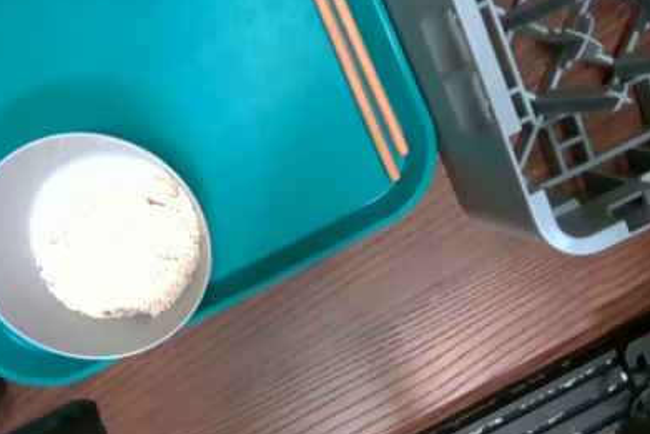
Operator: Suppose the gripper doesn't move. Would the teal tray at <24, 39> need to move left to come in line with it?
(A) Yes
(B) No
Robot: B
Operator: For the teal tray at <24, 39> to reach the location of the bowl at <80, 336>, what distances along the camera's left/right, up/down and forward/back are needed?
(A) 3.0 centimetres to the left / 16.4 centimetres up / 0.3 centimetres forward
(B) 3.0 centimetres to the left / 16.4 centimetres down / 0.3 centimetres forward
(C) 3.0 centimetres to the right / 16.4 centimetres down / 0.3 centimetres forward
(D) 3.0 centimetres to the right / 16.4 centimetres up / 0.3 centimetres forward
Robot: C
